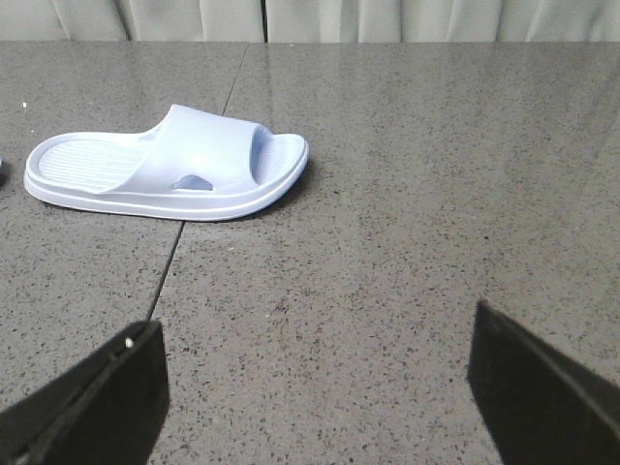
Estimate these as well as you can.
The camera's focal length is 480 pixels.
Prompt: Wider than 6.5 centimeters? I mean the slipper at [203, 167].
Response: Yep

